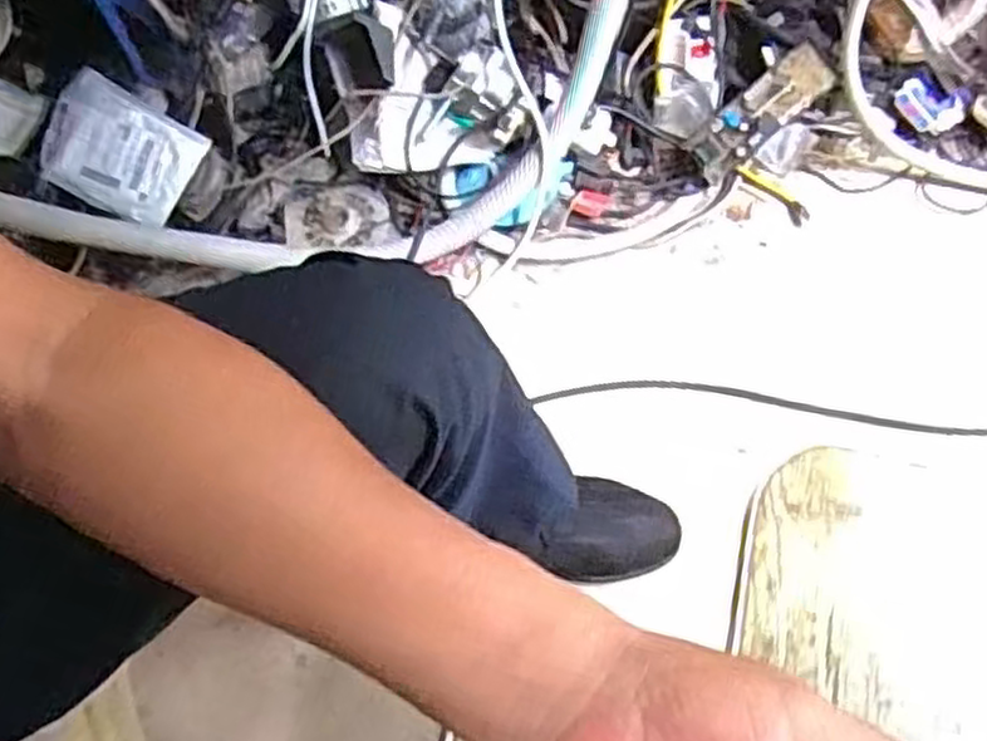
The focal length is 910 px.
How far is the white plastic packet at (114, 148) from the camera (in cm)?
97.7
